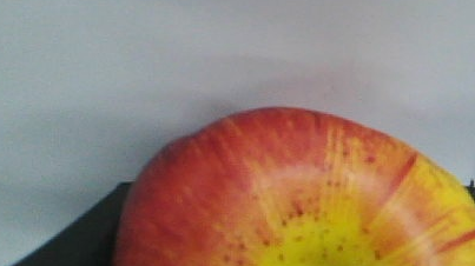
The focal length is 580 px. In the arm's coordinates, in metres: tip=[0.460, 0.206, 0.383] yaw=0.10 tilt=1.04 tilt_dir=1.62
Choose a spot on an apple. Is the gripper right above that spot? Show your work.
Apple: pixel (307, 253)
Spot straight below the gripper: (305, 227)
Gap right in the image ≈ -0.002 m
Gap up in the image ≈ -0.014 m
Image right, in the arm's axes = (cos(yaw), sin(yaw)) = (cos(0.10), sin(0.10)) = (0.995, 0.100)
Image up, in the arm's axes = (-sin(yaw), cos(yaw)) = (-0.100, 0.995)
Move = gap right × image right + gap up × image up = -0.002 × (0.995, 0.100) + (-0.014) × (-0.100, 0.995) = (-0.001, -0.014) m
Target = tip + move = (0.460, 0.206) + (-0.001, -0.014) = (0.459, 0.192) m
Length of the move = √((-0.001)² + (-0.014)²) = 0.014 m
Lined up (within 0.02 m)? 0.014 < 0.02, so yes
